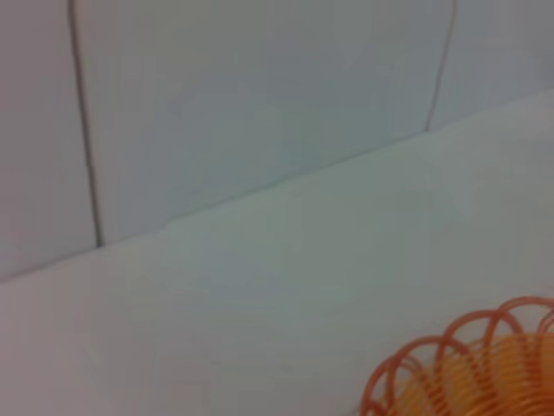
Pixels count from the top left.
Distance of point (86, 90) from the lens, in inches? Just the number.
12.3
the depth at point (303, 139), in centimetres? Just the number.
45.7
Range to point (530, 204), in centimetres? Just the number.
45.0
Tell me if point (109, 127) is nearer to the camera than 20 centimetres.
No.
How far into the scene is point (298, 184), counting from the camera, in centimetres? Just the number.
46.5
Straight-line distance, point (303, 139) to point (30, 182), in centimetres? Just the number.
22.7
